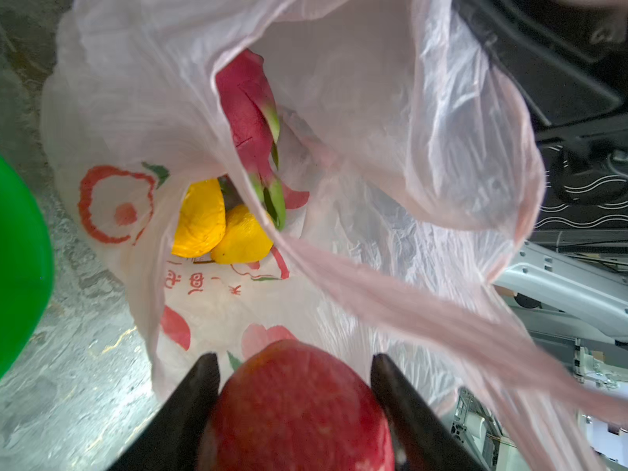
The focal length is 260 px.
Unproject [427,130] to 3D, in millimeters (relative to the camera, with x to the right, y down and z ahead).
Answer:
(39, -34, 92)

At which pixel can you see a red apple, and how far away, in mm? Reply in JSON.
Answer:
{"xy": [298, 408], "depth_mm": 74}

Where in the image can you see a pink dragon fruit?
[249,114]

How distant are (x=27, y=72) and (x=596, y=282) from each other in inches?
21.96

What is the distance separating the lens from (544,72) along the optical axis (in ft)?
0.29

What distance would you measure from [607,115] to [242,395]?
0.15 m

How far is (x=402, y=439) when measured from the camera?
74 mm

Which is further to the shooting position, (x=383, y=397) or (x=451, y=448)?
(x=383, y=397)

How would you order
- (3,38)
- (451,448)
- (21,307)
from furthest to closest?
(3,38), (21,307), (451,448)

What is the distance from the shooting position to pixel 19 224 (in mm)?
102

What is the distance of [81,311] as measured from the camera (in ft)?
0.61

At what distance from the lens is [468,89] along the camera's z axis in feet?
0.30

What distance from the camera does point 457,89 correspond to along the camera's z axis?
3.53 inches

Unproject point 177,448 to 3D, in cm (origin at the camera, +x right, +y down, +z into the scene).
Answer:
(-3.2, 4.6, 6.2)

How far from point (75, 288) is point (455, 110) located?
254 millimetres

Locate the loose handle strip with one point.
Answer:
(417, 302)

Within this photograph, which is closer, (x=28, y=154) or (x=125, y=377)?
(x=28, y=154)

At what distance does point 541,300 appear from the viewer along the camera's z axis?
0.34 metres

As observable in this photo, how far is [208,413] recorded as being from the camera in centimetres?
8.2

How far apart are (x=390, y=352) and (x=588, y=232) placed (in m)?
0.60
